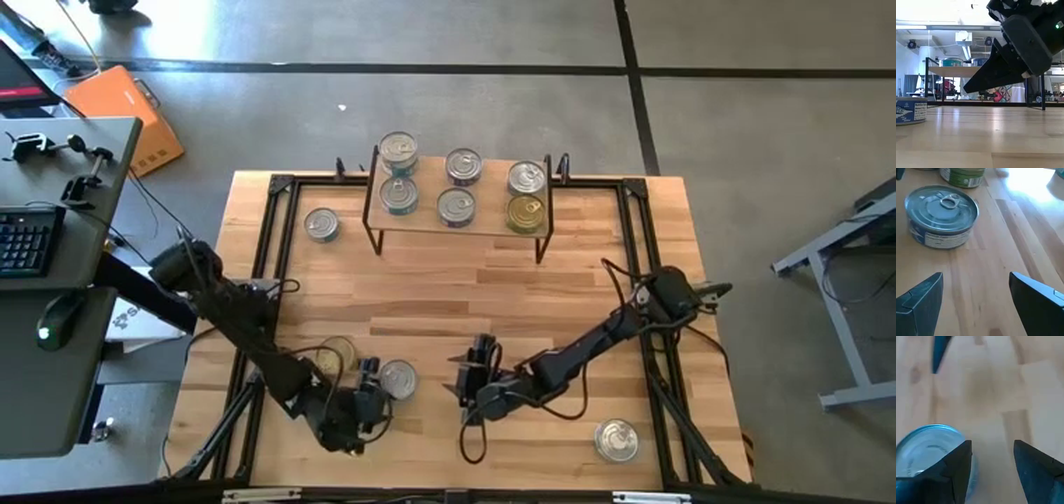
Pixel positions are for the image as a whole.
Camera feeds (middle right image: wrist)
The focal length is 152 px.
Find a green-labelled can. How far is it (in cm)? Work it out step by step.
Pixel: (961, 175)
Opposite edges: (943, 178), (981, 178)
Size in pixels = 981 - 943 = 38 px
Physical size: about 6.9 cm
Distance = focal length * physical size / size in pixels = 152 * 6.9 / 38 = 27.6 cm
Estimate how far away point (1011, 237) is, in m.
0.221
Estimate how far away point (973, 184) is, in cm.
27.0
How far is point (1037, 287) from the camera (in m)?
0.079
